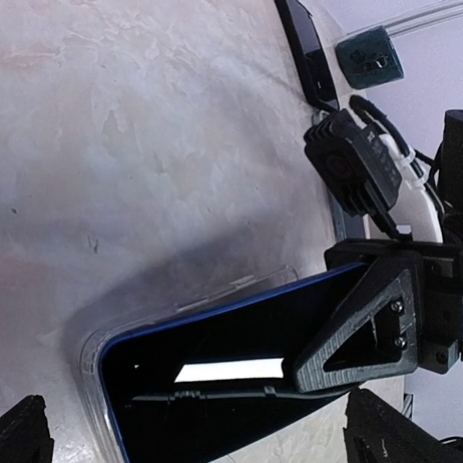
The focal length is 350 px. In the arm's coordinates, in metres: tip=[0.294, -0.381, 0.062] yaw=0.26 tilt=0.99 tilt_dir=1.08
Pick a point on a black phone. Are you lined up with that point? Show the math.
Black phone: pixel (306, 47)
Spot straight below the gripper: (114, 393)
Offset right in the image ≈ 0.217 m
Offset up in the image ≈ 0.301 m
Image right, in the arm's axes = (cos(yaw), sin(yaw)) = (cos(0.26), sin(0.26)) = (0.966, 0.257)
Image up, in the arm's axes = (-sin(yaw), cos(yaw)) = (-0.257, 0.966)
Move = offset right × image right + offset up × image up = 0.217 × (0.966, 0.257) + 0.301 × (-0.257, 0.966) = (0.132, 0.347) m
Target = tip + move = (0.294, -0.381) + (0.132, 0.347) = (0.426, -0.034) m
Distance to move = √(0.132² + 0.347²) = 0.371 m
Lined up (within 0.02 m)? 0.371 ≥ 0.02, so no
